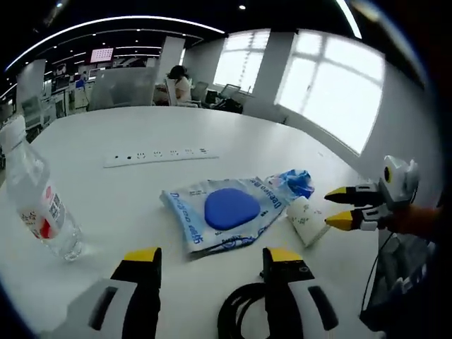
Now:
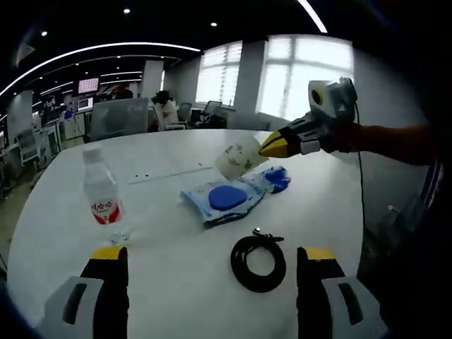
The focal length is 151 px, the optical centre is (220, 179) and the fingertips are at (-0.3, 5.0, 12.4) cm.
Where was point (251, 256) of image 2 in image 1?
[249, 315]
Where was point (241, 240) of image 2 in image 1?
[241, 287]
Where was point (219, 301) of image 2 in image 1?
out of view
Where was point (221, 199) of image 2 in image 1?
[222, 211]
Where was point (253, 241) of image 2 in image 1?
[256, 289]
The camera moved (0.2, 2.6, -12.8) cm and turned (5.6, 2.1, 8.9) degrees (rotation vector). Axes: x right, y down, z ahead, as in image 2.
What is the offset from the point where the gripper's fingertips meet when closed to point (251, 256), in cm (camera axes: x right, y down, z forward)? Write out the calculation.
Same point in image 1: (249, 315)
Lens distortion: too large to triangulate
Depth ≈ 24.1 cm
Right of the camera ≈ 5.4 cm
Down from the camera ≈ 13.9 cm
From the fingertips = (right, down, depth) − fingertips = (5.4, 13.9, 24.1) − (-0.3, 5.0, 12.4) = (5.7, 8.9, 11.7) cm
Between the fingers? no
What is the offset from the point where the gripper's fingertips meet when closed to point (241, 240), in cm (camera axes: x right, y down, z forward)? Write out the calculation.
Same point in image 1: (241, 287)
Lens distortion: too large to triangulate
Depth ≈ 26.5 cm
Right of the camera ≈ 3.9 cm
Down from the camera ≈ 11.5 cm
From the fingertips = (right, down, depth) − fingertips = (3.9, 11.5, 26.5) − (-0.3, 5.0, 12.4) = (4.2, 6.5, 14.1) cm
Between the fingers? no
